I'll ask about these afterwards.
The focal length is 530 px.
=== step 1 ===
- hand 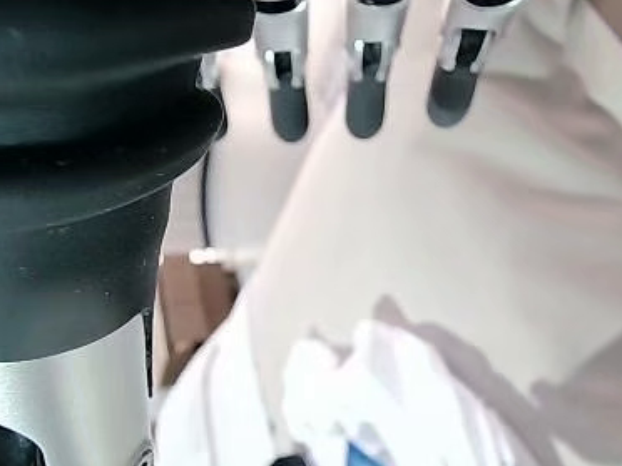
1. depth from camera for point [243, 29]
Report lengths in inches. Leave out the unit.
2.7
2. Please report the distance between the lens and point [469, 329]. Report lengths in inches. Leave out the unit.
16.7
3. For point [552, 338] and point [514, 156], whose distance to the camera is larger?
point [514, 156]
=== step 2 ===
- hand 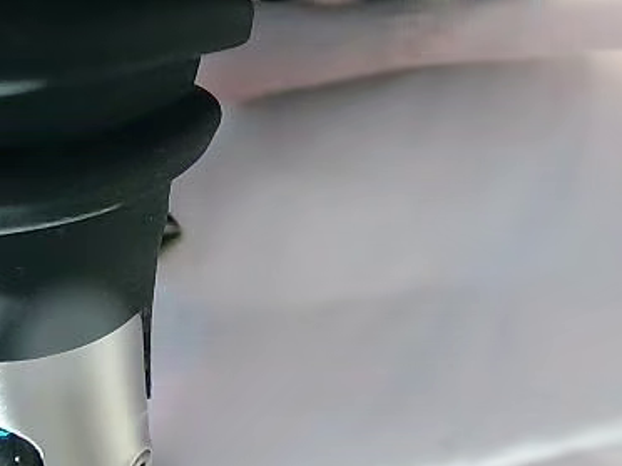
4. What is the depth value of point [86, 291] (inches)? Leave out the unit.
2.6
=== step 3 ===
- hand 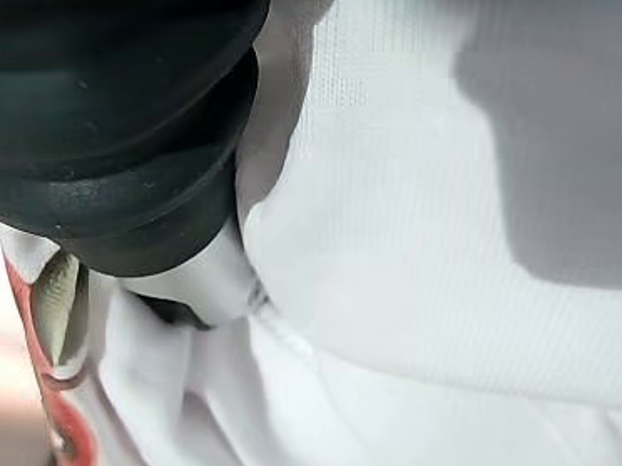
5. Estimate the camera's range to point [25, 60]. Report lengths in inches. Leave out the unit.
2.0
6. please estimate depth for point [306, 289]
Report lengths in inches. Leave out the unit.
3.2
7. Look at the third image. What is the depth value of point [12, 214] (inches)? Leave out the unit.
2.4
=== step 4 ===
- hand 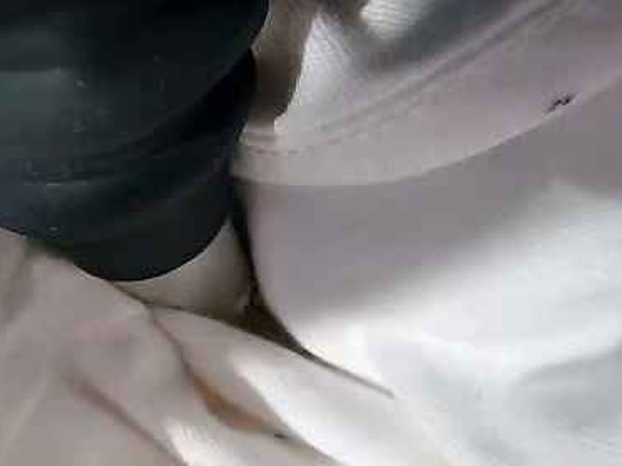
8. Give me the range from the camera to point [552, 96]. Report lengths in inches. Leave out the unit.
2.5
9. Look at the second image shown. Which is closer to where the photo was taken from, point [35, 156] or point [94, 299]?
point [35, 156]
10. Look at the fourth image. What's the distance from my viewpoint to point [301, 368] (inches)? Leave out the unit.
3.4
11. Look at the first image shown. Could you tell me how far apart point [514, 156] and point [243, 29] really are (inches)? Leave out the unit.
17.5
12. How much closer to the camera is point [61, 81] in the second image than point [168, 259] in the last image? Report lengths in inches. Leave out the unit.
1.5
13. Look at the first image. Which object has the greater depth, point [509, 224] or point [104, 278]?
point [509, 224]
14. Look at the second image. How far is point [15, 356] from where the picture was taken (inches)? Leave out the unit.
2.7
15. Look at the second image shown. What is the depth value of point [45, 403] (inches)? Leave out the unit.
2.9
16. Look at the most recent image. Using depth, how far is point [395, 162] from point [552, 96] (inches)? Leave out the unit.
0.7
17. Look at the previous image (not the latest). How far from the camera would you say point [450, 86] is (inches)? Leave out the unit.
2.6
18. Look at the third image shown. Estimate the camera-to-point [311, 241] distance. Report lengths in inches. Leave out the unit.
3.0
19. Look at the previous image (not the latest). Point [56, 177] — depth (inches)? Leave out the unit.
2.4
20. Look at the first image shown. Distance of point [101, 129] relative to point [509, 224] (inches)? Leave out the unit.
16.9
